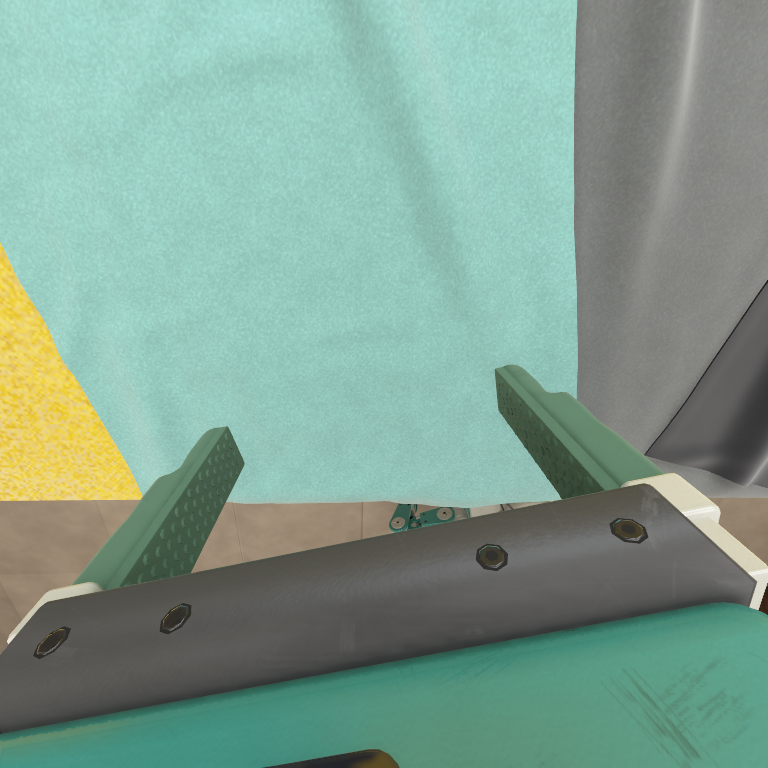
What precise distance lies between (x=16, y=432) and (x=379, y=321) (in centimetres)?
30.6

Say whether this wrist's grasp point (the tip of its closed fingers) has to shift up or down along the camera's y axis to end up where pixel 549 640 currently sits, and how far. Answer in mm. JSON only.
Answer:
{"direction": "down", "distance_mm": 17}

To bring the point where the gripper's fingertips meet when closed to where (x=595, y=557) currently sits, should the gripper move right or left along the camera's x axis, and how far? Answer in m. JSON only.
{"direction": "right", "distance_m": 0.038}

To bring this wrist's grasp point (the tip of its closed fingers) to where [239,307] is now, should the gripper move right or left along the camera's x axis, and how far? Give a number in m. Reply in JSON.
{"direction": "left", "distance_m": 0.095}

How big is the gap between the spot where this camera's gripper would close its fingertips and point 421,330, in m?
0.14

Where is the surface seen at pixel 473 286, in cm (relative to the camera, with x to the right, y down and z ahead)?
(6.3, -6.8, 25.4)

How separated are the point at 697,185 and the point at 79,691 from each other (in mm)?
362

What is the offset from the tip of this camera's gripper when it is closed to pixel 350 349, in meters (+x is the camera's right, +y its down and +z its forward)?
(-0.017, -0.040, 0.123)

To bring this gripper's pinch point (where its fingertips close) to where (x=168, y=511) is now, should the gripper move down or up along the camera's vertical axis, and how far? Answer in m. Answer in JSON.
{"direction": "down", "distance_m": 0.023}

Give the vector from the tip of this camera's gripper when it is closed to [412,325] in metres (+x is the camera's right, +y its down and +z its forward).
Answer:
(0.029, -0.058, 0.117)

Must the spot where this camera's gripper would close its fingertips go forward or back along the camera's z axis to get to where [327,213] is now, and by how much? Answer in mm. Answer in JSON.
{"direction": "forward", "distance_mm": 85}

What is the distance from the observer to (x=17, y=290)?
0.25m

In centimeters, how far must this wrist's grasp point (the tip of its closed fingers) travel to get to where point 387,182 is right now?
16.2

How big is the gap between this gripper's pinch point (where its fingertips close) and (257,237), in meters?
0.16

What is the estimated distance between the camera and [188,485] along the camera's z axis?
4.57 inches

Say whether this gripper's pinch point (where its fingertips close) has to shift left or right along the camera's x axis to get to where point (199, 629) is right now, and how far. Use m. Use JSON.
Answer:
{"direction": "left", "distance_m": 0.020}

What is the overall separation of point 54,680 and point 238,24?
0.917 ft

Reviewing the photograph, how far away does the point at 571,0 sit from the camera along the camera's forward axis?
19.9 centimetres

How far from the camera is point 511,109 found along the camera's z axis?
8.59 inches

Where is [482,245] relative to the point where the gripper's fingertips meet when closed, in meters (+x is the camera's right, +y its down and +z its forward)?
(0.075, -0.108, 0.093)
